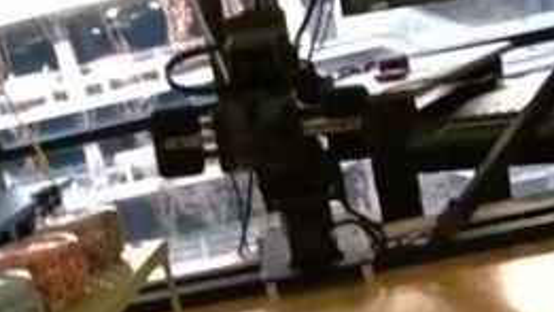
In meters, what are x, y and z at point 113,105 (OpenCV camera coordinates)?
(-0.794, -0.240, 3.371)

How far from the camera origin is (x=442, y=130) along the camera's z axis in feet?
3.623

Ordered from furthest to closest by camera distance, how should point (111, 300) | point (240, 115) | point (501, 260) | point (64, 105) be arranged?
point (64, 105)
point (501, 260)
point (240, 115)
point (111, 300)

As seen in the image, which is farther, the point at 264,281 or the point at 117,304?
the point at 264,281

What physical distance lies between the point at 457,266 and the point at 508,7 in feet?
9.282

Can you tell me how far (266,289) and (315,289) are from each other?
0.194 ft

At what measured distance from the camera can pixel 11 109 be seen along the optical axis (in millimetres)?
3359

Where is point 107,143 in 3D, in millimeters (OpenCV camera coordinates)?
(-835, -57, 3390)

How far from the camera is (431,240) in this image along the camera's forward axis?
0.750 meters

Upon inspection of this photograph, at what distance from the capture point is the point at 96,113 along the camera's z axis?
3374mm

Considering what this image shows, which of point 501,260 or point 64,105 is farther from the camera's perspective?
point 64,105

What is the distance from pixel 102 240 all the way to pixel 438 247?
0.407m

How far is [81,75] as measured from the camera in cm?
335.2

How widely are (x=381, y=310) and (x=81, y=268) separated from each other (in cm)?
32.1

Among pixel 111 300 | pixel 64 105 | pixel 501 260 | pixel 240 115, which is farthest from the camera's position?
pixel 64 105

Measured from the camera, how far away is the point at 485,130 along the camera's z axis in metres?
1.055

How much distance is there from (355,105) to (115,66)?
2908 mm

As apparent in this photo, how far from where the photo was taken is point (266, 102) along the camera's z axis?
0.585 metres

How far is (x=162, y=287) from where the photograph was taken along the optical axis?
31.57 inches

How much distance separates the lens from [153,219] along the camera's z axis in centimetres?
345.7

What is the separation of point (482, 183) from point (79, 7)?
2.910m

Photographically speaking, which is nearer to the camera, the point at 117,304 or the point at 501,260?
the point at 117,304

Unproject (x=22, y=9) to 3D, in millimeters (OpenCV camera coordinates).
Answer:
(-1202, -681, 3311)
